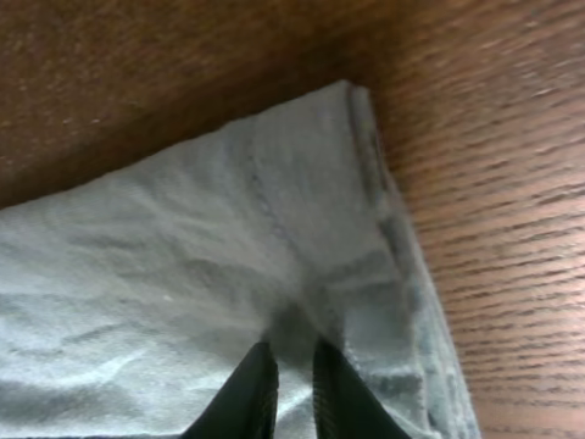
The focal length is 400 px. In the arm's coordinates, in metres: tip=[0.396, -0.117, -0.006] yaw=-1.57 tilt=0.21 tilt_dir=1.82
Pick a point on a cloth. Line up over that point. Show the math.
Cloth: pixel (98, 298)
Going straight down, the gripper lands at: (293, 362)
Offset right in the picture ~ -0.053 m
Offset up in the picture ~ 0.008 m
Picture right, in the arm's axes = (cos(yaw), sin(yaw)) = (cos(-1.57), sin(-1.57)) = (0.001, -1.000)
Picture up, in the arm's axes = (-sin(yaw), cos(yaw)) = (1.000, 0.001)
Move = offset right * picture right + offset up * picture up = -0.053 * (0.001, -1.000) + 0.008 * (1.000, 0.001) = (0.008, 0.053) m
New position = tip + move = (0.396, -0.117) + (0.008, 0.053) = (0.404, -0.064) m
Length of the move = sqrt(0.008**2 + 0.053**2) = 0.054 m
Lined up before moving (within 0.02 m)? 0.054 >= 0.02, so no
